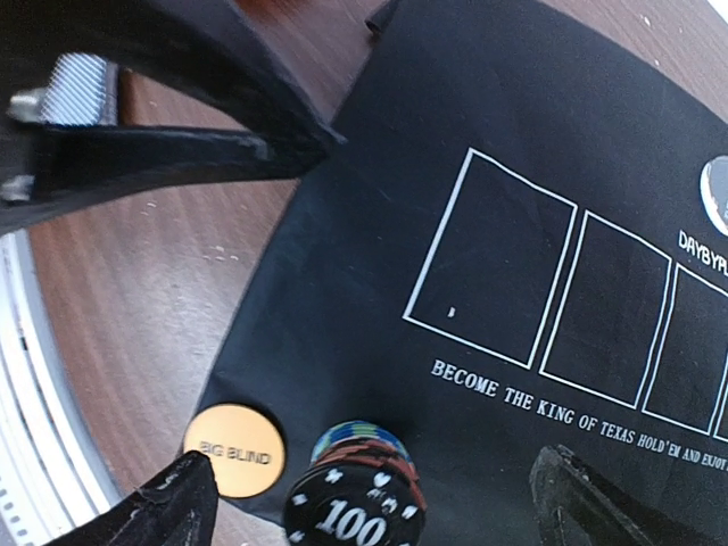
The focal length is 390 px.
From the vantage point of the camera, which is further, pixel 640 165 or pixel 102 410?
pixel 640 165

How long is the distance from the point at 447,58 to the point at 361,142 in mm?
79

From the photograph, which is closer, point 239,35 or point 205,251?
point 239,35

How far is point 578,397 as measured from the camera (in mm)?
177

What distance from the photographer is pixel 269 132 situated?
0.070 m

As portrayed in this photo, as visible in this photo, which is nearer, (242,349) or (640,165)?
(242,349)

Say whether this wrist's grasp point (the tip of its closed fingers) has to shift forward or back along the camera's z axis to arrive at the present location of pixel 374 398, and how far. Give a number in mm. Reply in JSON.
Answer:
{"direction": "forward", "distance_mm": 86}

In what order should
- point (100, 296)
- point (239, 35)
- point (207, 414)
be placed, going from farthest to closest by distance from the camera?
point (100, 296)
point (207, 414)
point (239, 35)

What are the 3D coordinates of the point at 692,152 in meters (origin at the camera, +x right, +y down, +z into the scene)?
(0.233, -0.084, 0.202)

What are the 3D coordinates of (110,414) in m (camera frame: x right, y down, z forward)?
(-0.149, 0.083, 0.178)

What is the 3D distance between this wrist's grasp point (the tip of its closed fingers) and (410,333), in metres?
0.096

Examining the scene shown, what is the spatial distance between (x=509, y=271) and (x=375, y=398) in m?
0.092

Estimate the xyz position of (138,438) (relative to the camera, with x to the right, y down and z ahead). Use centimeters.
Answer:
(-12.9, 9.4, 17.5)

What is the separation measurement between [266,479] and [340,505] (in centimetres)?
9.4

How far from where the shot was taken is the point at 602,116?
0.203 meters

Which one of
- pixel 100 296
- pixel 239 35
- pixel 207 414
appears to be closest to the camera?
pixel 239 35

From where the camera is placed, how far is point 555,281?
18.8cm

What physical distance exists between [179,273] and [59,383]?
11.4 centimetres

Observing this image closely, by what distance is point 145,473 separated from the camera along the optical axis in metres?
0.172

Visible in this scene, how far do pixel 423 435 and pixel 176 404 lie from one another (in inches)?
5.08

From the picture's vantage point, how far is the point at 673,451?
0.168 m

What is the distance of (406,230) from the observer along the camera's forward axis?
7.45 inches

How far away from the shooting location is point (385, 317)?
0.602 ft

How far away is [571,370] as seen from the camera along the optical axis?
0.180 metres

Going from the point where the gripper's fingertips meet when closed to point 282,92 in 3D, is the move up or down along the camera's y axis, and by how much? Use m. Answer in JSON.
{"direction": "up", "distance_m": 0.086}

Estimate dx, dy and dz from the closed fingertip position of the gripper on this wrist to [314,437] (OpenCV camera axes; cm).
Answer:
(-2.8, 2.6, 8.2)

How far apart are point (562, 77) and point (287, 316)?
22.0 centimetres
